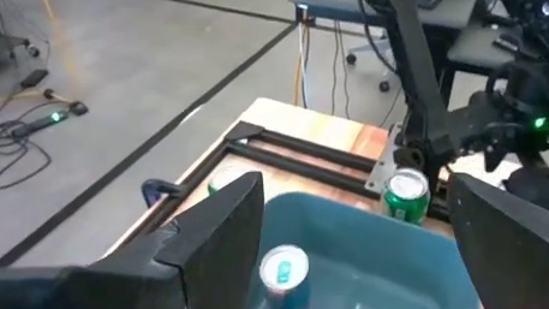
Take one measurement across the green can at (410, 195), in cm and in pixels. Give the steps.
Real size ~ 6.3 cm
Edge pixels: (383, 188), (429, 200)
Size in pixels = sqrt((429 - 383)**2 + (200 - 188)**2) = 48 px
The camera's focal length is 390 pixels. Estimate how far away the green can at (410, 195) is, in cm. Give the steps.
Depth = focal length * real size / size in pixels = 390 * 6.3 / 48 = 51.2 cm
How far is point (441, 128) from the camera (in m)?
0.54
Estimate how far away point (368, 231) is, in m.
0.50
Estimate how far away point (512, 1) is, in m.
0.37
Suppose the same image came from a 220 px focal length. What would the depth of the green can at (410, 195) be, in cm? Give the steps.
Depth = focal length * real size / size in pixels = 220 * 6.3 / 48 = 28.9 cm
